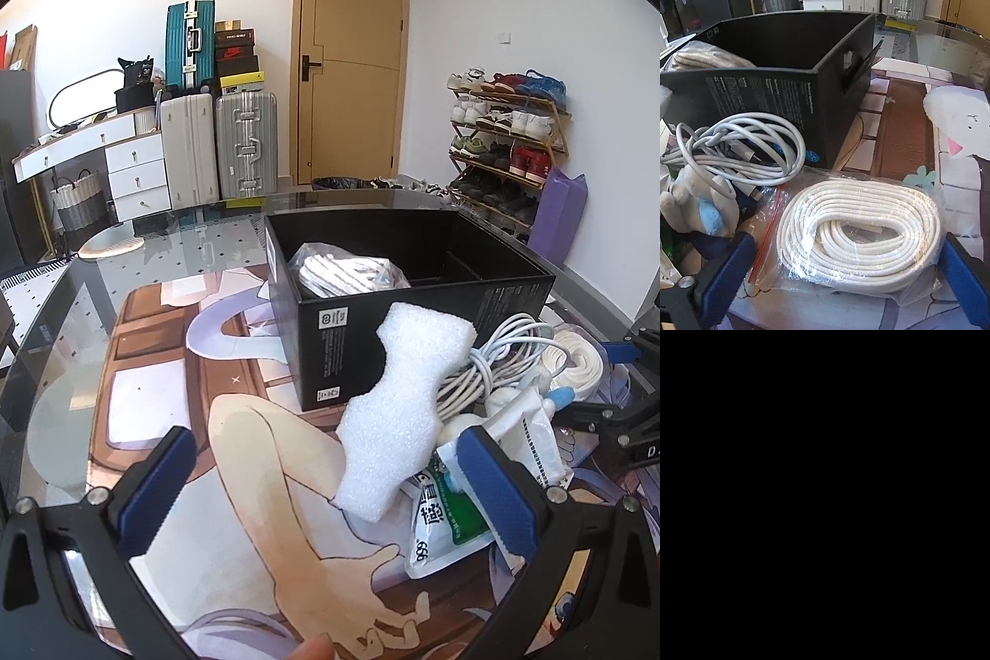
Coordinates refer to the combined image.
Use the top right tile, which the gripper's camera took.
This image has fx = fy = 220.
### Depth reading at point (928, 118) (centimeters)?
17.5

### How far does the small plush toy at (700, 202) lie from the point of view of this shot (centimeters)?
10.3

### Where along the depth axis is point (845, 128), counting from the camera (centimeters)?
15.6

